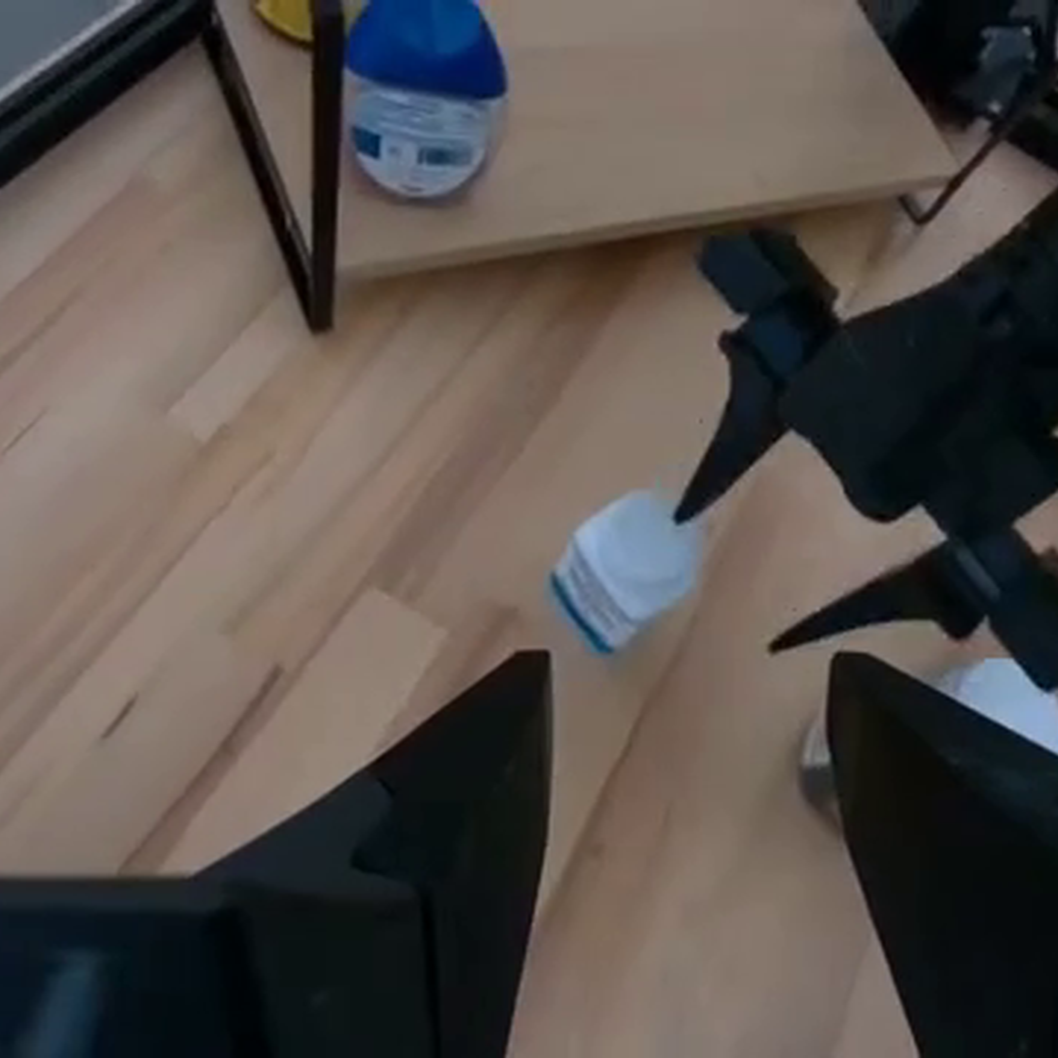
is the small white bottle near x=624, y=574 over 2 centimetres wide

yes

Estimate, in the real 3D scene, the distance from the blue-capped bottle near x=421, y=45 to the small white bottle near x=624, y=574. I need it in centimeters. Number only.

22.7

